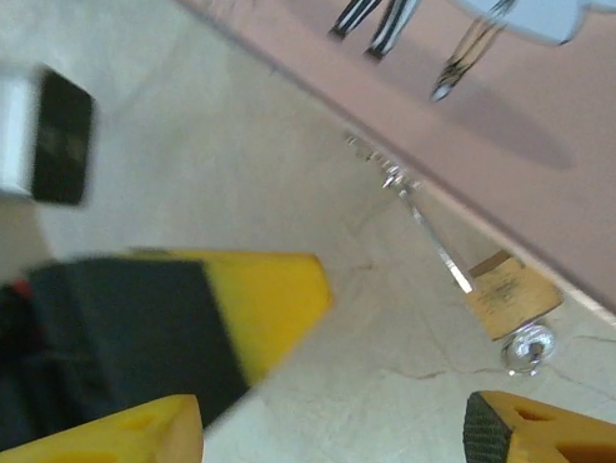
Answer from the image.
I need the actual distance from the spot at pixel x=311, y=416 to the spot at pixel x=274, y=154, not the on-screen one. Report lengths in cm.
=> roughly 13.3cm
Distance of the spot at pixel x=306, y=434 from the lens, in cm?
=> I'd say 23.4cm.
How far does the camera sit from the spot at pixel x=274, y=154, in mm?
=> That's 259mm.
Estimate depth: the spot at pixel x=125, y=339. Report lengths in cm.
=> Maybe 11.9cm.
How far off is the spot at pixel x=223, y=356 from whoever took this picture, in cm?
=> It's roughly 12.1cm from the lens.
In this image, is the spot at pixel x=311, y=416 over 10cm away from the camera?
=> yes
